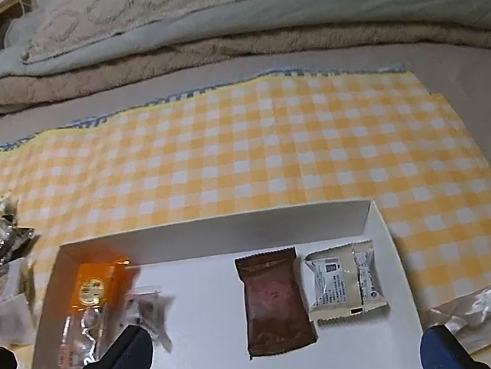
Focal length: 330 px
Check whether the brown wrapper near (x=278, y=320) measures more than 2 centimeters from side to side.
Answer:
yes
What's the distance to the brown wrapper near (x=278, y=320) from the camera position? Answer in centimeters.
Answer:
25.0 centimeters
